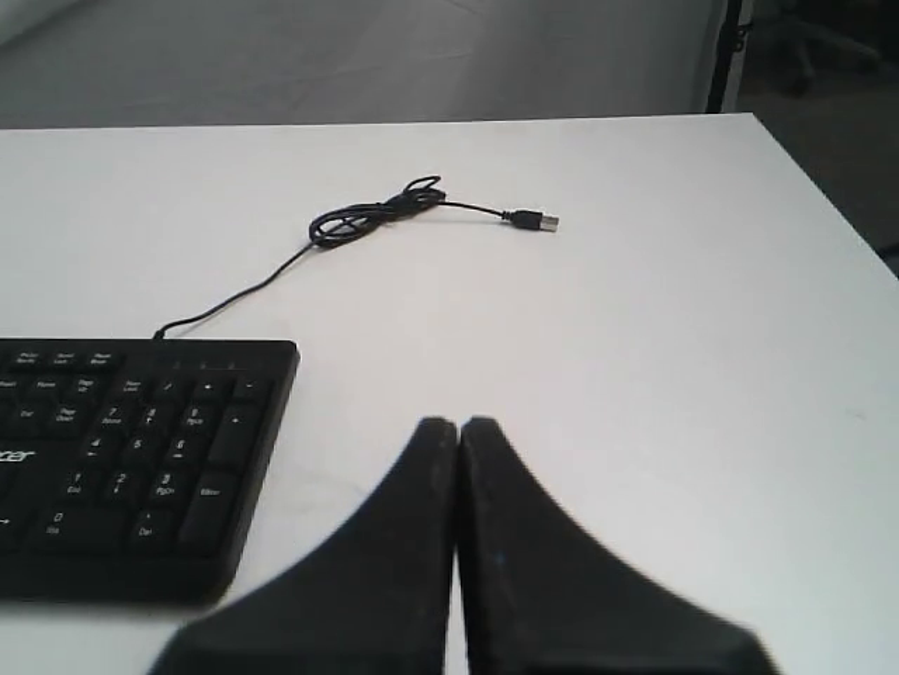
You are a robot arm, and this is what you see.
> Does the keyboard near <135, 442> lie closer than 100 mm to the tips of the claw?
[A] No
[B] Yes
[A]
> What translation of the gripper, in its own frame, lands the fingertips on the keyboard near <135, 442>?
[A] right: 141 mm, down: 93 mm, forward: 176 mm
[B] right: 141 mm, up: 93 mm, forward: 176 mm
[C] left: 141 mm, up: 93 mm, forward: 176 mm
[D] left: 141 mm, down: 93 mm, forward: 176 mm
[D]
